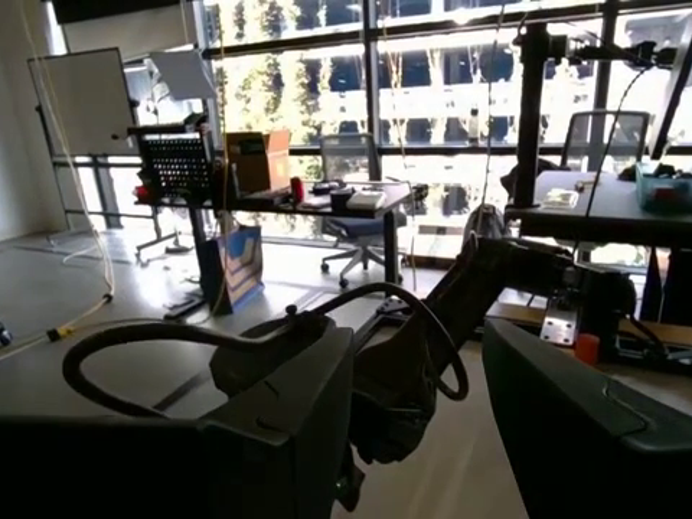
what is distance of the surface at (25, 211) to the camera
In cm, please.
The depth is 478 centimeters.
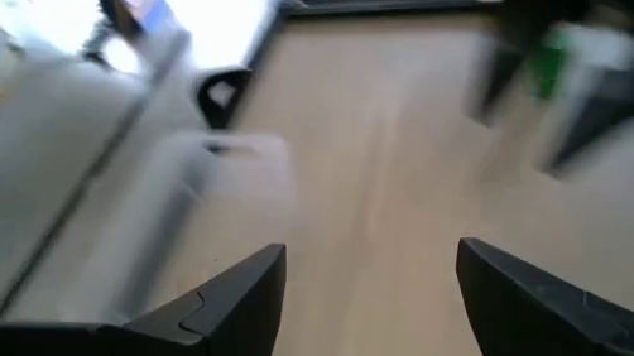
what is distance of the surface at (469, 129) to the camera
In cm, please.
The depth is 43 centimeters.
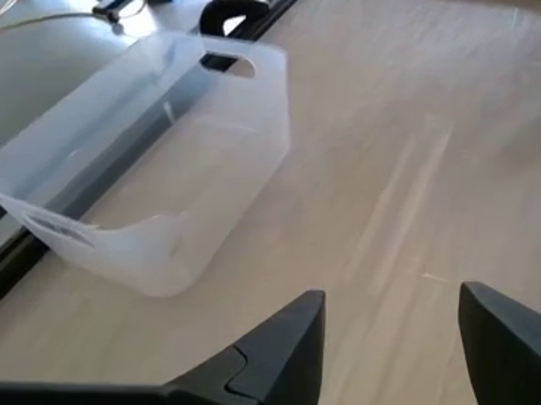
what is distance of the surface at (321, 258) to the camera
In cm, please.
The depth is 34 centimeters.
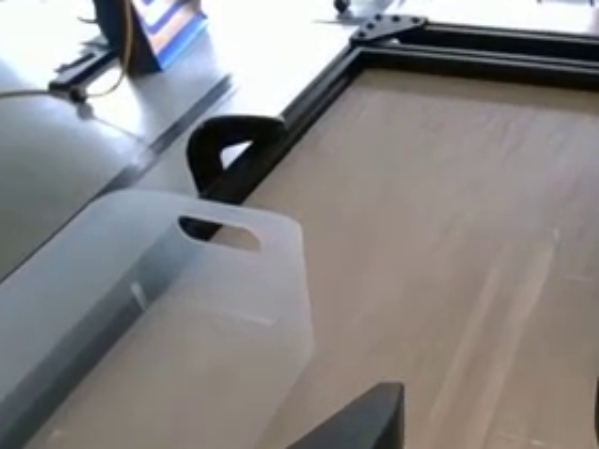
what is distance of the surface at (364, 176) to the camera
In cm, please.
The depth is 54 centimeters.
